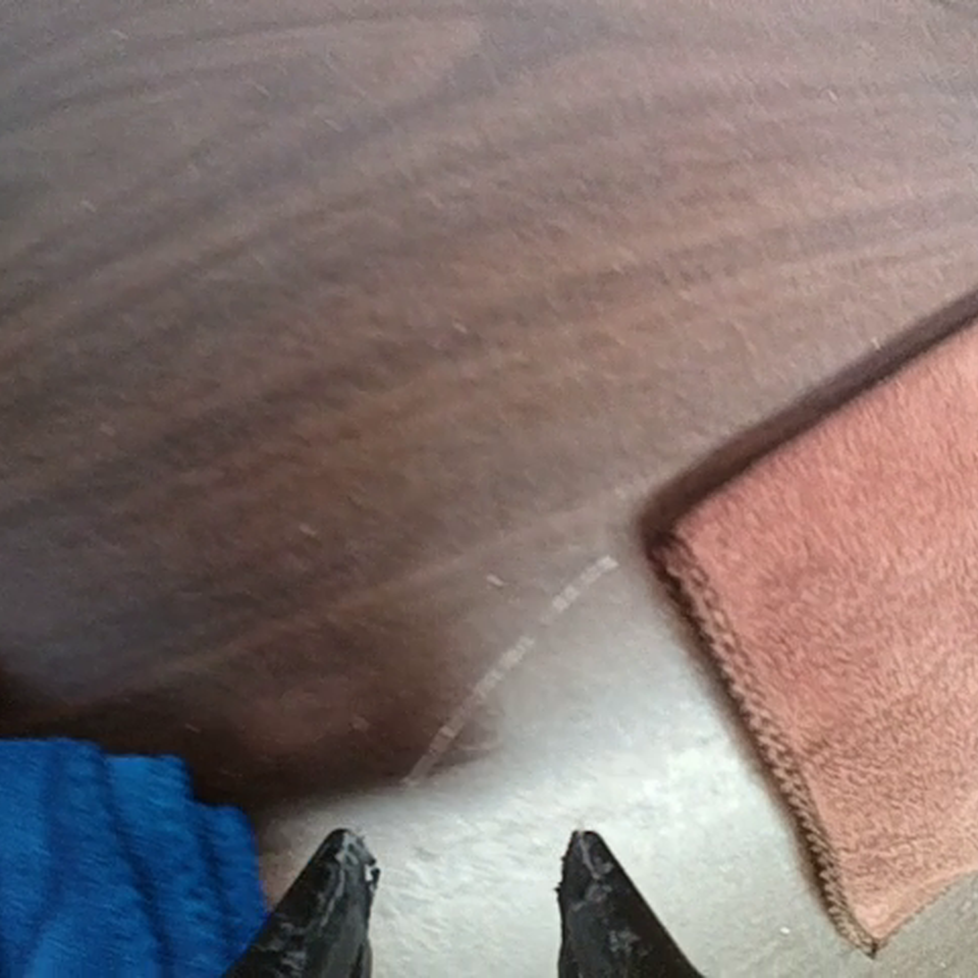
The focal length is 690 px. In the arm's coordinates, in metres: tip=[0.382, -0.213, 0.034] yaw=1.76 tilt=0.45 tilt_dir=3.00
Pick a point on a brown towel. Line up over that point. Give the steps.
Brown towel: at (883, 585)
Going straight down, the gripper lands at: (442, 799)
Gap right in the image ≈ 0.098 m
Gap up in the image ≈ 0.036 m
Image right, in the arm's axes = (cos(yaw), sin(yaw)) = (cos(1.76), sin(1.76)) = (-0.188, 0.982)
Image up, in the arm's axes = (-sin(yaw), cos(yaw)) = (-0.982, -0.188)
Move = gap right × image right + gap up × image up = 0.098 × (-0.188, 0.982) + 0.036 × (-0.982, -0.188) = (-0.054, 0.089) m
Goal = tip + move = (0.382, -0.213) + (-0.054, 0.089) = (0.328, -0.124) m
Length of the move = √((-0.054)² + 0.089²) = 0.104 m
Already lined up (within 0.02 m)? 0.104 ≥ 0.02, so no
